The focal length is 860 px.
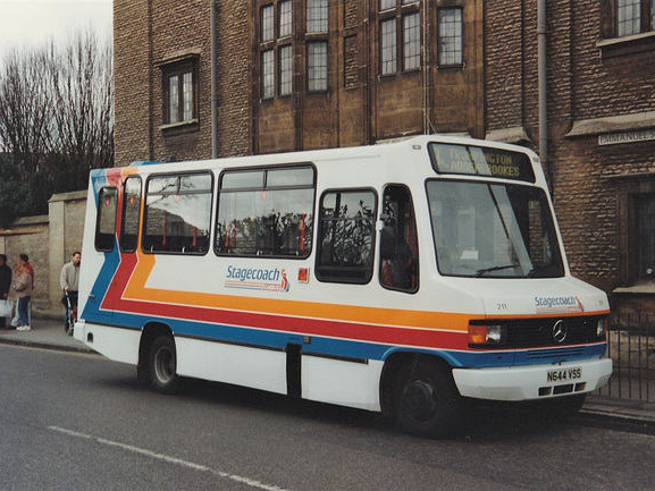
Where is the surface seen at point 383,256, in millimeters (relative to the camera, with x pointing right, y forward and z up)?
(564, 8710, -115)

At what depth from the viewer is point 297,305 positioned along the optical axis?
9.64m

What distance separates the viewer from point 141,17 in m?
25.9

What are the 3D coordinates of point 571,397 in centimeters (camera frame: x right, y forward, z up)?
(262, 924, -164)

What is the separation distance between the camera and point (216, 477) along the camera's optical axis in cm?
685

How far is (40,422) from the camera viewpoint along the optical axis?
940 cm

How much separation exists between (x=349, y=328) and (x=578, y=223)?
25.1 ft

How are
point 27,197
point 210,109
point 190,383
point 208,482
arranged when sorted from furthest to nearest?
point 27,197
point 210,109
point 190,383
point 208,482

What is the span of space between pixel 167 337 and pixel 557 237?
5.31 m

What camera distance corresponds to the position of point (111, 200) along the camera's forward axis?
41.9ft

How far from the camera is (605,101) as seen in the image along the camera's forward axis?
15.2 metres

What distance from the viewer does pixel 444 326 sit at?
8146 millimetres

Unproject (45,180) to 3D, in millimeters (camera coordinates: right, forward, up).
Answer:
(-10351, 31630, 2379)

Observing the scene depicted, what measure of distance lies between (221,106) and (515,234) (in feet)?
50.9

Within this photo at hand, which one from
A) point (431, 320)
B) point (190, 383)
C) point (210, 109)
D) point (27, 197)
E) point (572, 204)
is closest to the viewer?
point (431, 320)

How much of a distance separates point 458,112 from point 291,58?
5.52 m

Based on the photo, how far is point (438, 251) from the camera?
27.6 feet

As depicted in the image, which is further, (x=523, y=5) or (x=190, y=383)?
(x=523, y=5)

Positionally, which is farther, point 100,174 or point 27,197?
point 27,197

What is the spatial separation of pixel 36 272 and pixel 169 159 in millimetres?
5590

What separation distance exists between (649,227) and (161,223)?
824 centimetres

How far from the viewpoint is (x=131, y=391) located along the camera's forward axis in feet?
38.9
